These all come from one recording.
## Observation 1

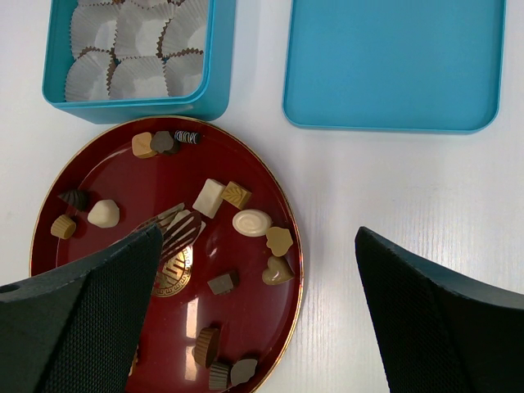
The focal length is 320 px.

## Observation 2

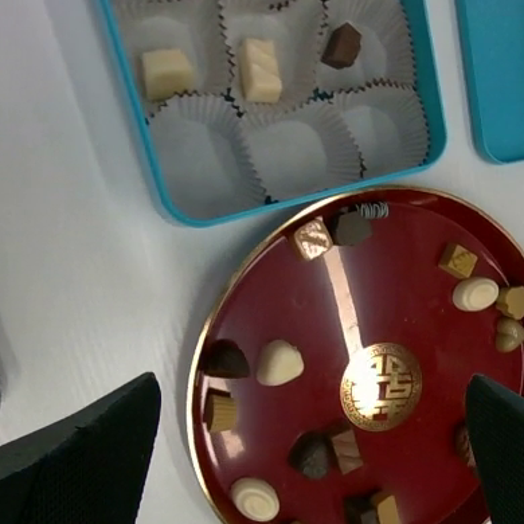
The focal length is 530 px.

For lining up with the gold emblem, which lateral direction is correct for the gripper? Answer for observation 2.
Right

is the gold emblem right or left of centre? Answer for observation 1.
Left

